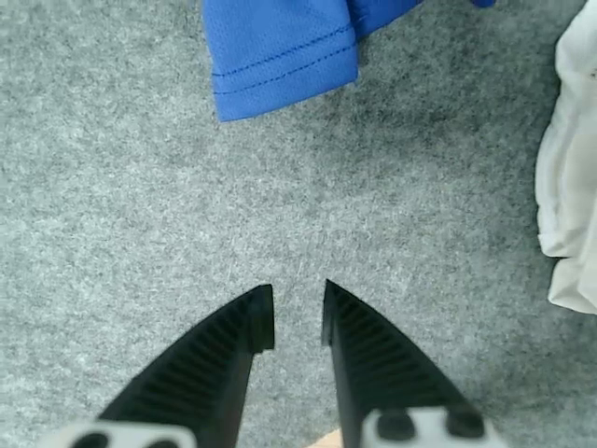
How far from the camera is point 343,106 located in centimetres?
17.4

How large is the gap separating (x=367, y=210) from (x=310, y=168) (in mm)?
32

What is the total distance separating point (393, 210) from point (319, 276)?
0.046m

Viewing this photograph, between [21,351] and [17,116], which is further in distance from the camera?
[21,351]

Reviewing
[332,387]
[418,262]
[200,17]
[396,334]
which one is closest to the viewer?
[396,334]

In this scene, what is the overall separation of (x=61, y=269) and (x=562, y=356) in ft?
0.822

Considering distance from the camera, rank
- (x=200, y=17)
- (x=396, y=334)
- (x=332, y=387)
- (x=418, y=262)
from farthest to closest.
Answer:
(x=332, y=387)
(x=418, y=262)
(x=200, y=17)
(x=396, y=334)

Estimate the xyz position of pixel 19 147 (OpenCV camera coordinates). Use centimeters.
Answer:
(-11.9, -3.3, 18.1)

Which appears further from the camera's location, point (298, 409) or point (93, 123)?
point (298, 409)

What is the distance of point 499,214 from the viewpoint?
0.189 meters

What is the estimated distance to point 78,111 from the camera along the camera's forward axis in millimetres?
175

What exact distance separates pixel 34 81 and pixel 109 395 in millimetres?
158

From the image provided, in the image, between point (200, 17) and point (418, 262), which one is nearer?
point (200, 17)

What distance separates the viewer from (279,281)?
0.201 meters

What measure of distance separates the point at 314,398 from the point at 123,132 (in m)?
0.160

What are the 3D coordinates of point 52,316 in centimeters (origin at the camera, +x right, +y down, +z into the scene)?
(-12.0, 4.5, 20.8)

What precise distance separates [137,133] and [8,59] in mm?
57

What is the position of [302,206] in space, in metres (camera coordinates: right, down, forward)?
(0.003, -0.008, 0.188)

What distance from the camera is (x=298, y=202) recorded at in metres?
0.187

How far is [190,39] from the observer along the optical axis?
0.166m

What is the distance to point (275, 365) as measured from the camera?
217 millimetres

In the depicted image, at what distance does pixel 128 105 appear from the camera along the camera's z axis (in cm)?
17.4

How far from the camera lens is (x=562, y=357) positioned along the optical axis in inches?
8.44
